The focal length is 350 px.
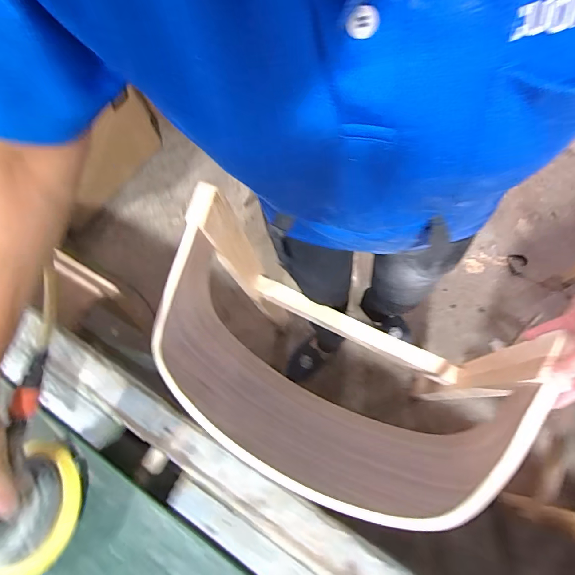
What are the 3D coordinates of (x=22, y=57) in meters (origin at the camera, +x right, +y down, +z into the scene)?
(-0.160, -0.141, 0.217)

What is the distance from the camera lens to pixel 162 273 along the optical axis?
1.336 m

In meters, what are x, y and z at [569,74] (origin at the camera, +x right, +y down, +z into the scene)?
(0.118, -0.089, 0.133)

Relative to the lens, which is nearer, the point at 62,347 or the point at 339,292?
the point at 62,347

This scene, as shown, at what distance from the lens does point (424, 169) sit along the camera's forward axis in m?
0.188

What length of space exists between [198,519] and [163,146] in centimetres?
144.6

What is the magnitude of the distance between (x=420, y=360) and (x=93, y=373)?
1.794ft

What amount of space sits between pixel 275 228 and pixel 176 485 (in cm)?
30.3

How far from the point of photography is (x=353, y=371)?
3.549ft

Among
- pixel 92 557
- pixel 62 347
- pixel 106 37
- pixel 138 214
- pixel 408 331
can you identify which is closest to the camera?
pixel 106 37

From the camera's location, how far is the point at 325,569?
0.358m

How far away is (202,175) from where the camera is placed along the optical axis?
144.3cm

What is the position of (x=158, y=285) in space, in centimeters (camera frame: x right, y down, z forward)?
(-46.7, -1.5, 132.3)

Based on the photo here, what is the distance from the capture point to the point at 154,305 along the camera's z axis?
1.307 meters

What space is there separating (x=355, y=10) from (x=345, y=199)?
116 mm

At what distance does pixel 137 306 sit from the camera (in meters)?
1.136

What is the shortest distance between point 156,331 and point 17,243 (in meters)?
0.194

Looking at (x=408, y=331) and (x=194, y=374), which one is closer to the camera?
(x=194, y=374)

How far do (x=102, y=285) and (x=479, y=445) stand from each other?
0.654m

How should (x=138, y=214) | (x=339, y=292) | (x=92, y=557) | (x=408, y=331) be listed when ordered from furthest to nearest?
(x=138, y=214) > (x=408, y=331) > (x=339, y=292) > (x=92, y=557)

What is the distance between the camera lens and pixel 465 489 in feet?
1.253

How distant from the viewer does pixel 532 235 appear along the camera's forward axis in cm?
116.9

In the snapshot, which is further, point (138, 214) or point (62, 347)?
point (138, 214)
